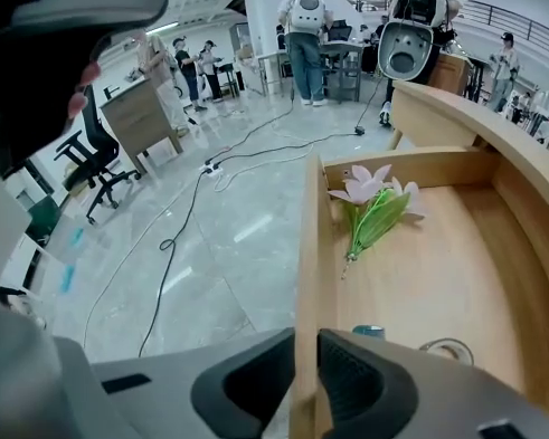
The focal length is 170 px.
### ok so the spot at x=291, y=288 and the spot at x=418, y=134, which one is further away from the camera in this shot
spot at x=291, y=288

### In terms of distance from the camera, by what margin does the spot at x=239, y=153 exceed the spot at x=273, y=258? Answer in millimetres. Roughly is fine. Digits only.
636

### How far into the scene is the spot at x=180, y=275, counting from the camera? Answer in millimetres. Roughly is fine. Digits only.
613

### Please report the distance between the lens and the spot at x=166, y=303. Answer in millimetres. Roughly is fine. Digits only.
546

